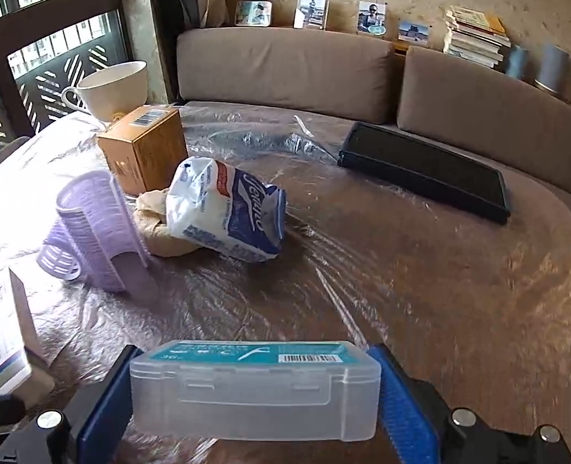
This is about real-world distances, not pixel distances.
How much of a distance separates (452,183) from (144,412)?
0.866ft

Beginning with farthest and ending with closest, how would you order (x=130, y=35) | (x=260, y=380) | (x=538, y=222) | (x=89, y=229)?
(x=130, y=35) → (x=538, y=222) → (x=89, y=229) → (x=260, y=380)

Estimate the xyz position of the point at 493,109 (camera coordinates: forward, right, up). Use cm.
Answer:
(103.3, 78.8, 47.9)

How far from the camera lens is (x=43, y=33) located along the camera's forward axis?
0.845 m

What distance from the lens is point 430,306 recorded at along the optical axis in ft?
0.609

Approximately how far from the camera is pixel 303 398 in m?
0.088

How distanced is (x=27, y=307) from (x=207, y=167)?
134 millimetres

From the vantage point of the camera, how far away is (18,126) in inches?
35.37

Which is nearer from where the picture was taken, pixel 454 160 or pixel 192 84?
pixel 454 160

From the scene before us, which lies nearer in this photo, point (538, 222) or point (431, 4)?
point (538, 222)

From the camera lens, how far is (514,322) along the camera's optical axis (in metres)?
0.176

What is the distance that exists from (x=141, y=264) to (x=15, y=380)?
11.7 centimetres

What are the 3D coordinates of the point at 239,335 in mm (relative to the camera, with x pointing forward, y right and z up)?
(172, -24, -55)

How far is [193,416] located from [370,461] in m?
0.092

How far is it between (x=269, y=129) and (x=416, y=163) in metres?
0.146

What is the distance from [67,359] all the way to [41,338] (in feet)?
0.096

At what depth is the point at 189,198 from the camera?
0.605 feet

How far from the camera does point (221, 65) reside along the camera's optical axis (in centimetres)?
131.2

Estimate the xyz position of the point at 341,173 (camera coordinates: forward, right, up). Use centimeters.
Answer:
(27.7, 4.7, 4.9)

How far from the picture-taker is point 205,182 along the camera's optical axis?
7.40 inches

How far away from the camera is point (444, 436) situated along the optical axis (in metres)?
0.063

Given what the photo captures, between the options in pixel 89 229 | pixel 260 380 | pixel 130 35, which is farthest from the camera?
pixel 130 35

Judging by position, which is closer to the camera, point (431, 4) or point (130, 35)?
point (431, 4)
